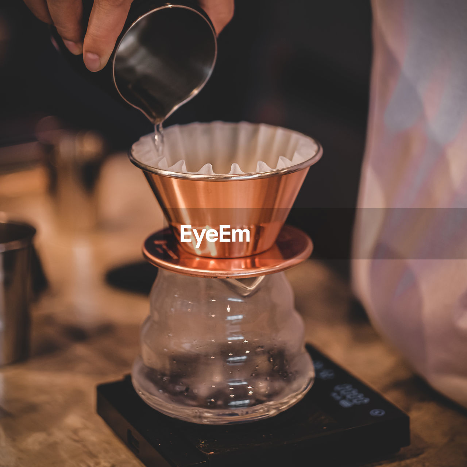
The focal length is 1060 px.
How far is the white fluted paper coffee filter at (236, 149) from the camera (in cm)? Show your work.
Edge pixels: (131, 148), (320, 148)
Actual size ≈ 11.5 cm
Apparent size = 320 - 131 = 189 px
Depth = focal length × actual size / apparent size = 1060 × 11.5 / 189 = 64.5 cm
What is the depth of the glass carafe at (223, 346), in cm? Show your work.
Edge pixels: (131, 374), (315, 374)
Actual size ≈ 10.5 cm
Apparent size = 315 - 131 = 184 px
Depth = focal length × actual size / apparent size = 1060 × 10.5 / 184 = 60.5 cm
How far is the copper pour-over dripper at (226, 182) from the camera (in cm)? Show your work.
Edge pixels: (130, 155), (321, 155)
Actual size ≈ 10.6 cm
Apparent size = 321 - 130 = 191 px
Depth = focal length × actual size / apparent size = 1060 × 10.6 / 191 = 58.8 cm
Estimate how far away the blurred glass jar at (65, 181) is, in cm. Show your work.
Edge pixels: (53, 116), (78, 231)
Actual size ≈ 11.5 cm
Apparent size = √((78 - 53)² + (231 - 116)²) = 118 px
Depth = focal length × actual size / apparent size = 1060 × 11.5 / 118 = 103.3 cm
